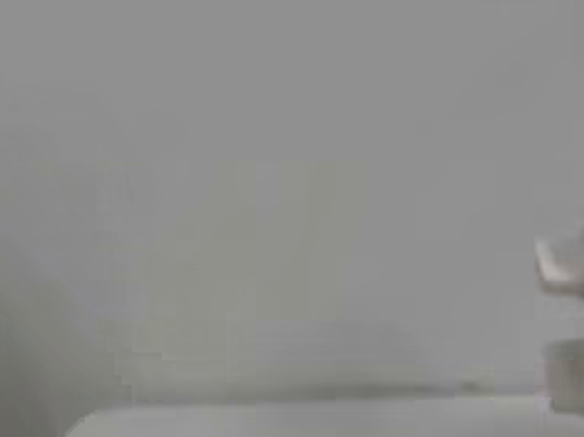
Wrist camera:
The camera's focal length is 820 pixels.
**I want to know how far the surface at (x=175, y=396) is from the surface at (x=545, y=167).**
about 0.383 m

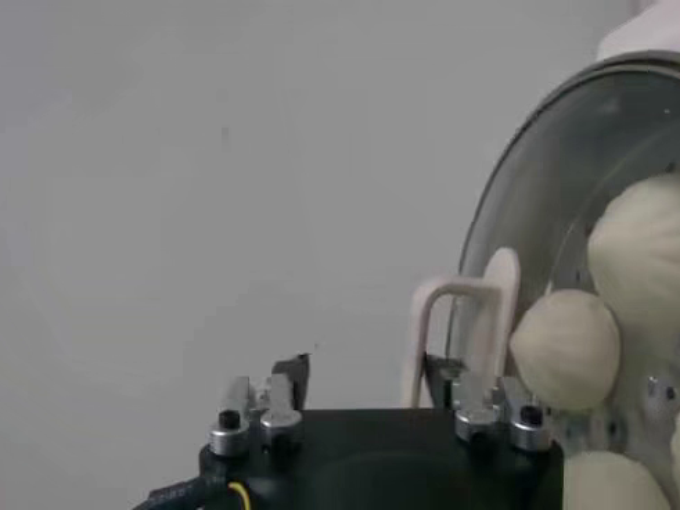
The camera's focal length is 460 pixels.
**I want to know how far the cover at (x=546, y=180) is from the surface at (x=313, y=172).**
about 0.278 m

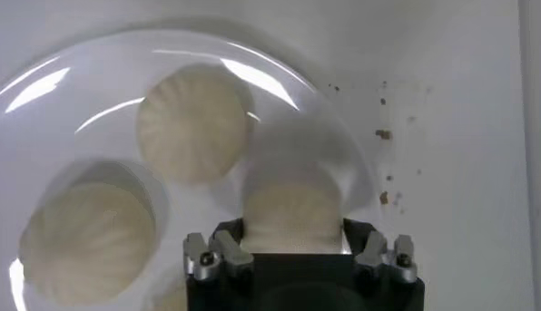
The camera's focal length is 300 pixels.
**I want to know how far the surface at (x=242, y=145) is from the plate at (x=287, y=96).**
about 0.052 m

